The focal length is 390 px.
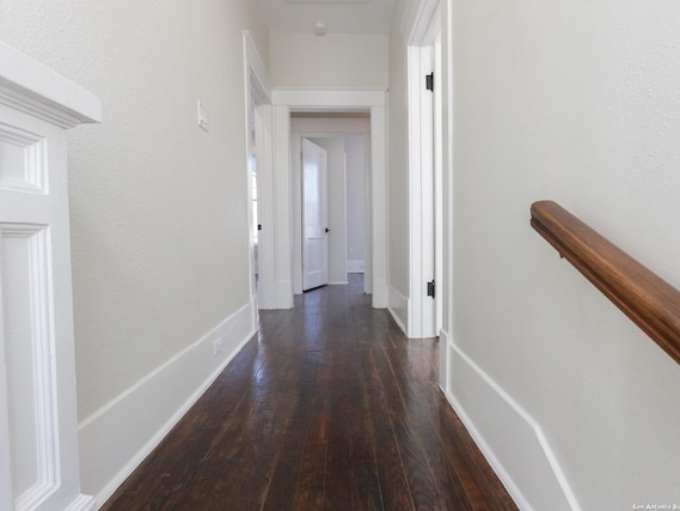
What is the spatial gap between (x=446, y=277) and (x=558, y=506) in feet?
3.36

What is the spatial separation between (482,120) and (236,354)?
6.18 feet

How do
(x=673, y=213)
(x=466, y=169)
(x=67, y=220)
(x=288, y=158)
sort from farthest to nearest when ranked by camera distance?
1. (x=288, y=158)
2. (x=466, y=169)
3. (x=67, y=220)
4. (x=673, y=213)

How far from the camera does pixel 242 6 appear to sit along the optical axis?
2788 millimetres

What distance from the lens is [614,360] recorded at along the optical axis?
0.69 metres

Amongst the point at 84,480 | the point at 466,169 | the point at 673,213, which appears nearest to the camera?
the point at 673,213

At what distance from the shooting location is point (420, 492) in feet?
3.58

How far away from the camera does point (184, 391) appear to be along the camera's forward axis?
166cm

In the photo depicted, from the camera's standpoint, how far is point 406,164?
268 cm

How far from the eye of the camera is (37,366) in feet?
2.06

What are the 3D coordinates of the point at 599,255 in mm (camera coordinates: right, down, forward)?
(419, 0, 619)

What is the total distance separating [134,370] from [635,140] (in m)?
1.45

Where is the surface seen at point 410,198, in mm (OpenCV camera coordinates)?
(474, -384, 2603)

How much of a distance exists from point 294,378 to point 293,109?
9.33 ft

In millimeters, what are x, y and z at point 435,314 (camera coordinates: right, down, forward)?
(662, 403, 2681)

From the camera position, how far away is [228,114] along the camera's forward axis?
2454mm

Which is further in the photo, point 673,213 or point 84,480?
point 84,480

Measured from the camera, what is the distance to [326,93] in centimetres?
382

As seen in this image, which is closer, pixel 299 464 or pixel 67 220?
pixel 67 220

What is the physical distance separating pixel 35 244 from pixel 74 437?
348 millimetres

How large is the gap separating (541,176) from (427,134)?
175cm

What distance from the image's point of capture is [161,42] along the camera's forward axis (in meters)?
1.53
